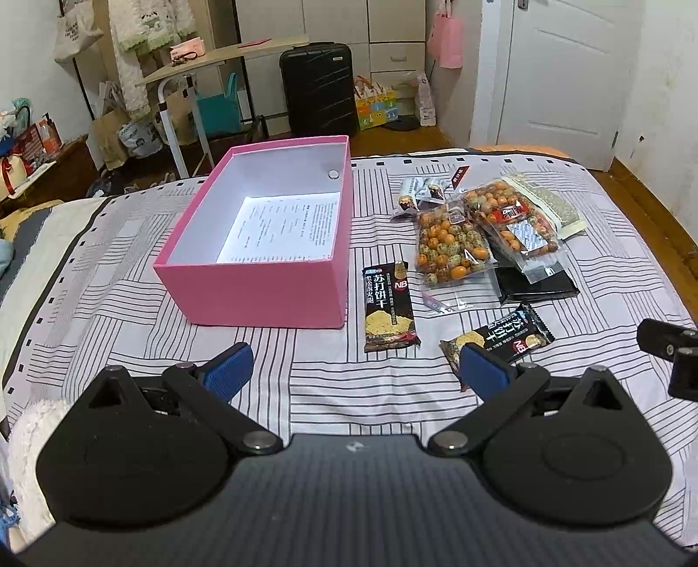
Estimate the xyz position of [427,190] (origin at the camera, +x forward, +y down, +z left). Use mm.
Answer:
(492, -125, -117)

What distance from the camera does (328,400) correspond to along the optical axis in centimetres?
31.2

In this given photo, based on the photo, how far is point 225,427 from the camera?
6.4cm

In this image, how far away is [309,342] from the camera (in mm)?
364

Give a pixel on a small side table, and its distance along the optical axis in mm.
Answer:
(210,61), 804 mm

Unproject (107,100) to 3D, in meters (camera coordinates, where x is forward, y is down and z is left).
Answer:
(1.283, -0.979, 1.423)

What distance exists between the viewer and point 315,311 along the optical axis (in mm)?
349

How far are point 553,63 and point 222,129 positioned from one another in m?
1.66

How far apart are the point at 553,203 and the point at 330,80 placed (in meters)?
1.40

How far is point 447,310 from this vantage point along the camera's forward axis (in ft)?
1.24

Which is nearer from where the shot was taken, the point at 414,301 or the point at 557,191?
the point at 414,301

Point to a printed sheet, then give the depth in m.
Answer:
(284, 227), 0.513 m

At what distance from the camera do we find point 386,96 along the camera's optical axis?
172.1cm

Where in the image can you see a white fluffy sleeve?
(31, 458)

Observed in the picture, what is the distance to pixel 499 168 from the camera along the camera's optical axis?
1.960ft

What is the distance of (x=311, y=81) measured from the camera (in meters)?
1.44

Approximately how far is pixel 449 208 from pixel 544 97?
51.98 inches

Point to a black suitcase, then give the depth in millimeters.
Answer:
(316, 87), 1473 millimeters

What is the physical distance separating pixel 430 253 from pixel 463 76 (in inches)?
52.49

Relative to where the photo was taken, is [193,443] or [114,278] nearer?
[193,443]

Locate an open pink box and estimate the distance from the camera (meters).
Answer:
(262, 288), 0.325 meters

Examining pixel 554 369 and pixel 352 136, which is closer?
pixel 554 369
